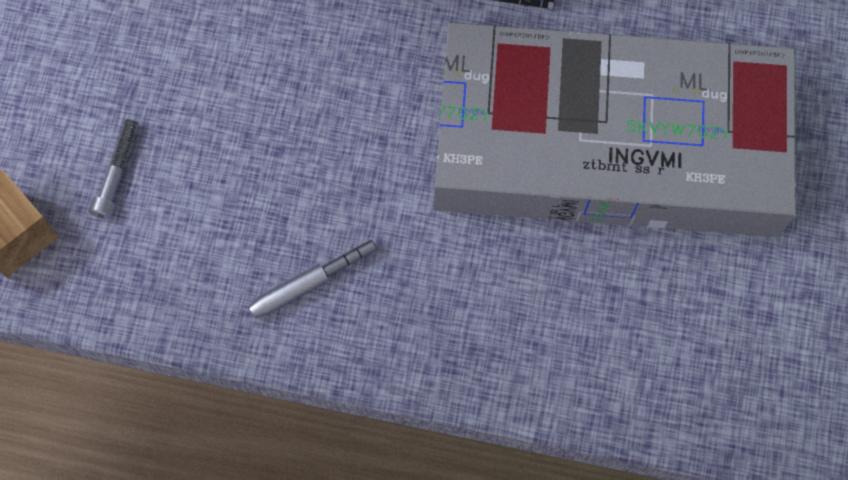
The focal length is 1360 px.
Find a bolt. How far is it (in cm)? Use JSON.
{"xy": [114, 172], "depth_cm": 70.6}
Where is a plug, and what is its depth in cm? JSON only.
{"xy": [306, 281], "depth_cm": 68.8}
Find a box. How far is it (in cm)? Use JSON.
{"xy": [617, 130], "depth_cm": 68.6}
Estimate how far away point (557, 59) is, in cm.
69.8
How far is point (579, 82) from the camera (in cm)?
69.4
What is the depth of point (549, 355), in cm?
68.9
